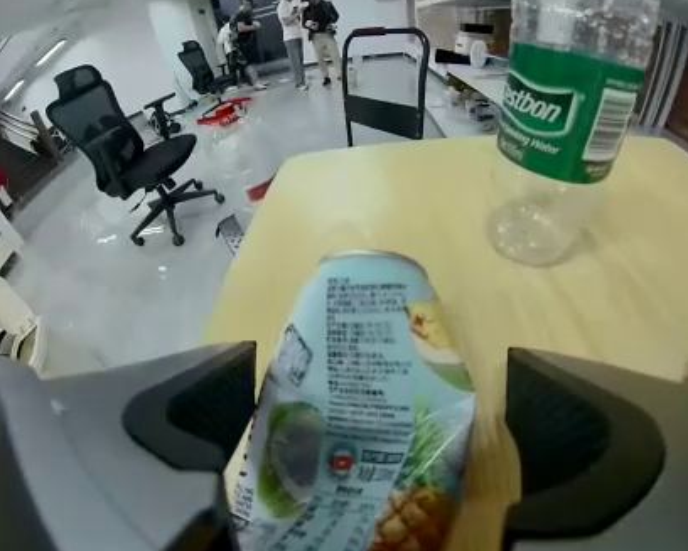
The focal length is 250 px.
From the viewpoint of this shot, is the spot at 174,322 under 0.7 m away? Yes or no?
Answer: no
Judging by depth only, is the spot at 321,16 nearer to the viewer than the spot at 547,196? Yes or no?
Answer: no
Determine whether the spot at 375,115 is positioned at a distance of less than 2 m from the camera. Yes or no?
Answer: yes
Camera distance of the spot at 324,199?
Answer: 0.233 m
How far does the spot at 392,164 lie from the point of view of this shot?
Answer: 0.250 m
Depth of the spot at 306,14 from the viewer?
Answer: 2.451 m
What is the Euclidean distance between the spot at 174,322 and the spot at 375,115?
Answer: 1.307 m
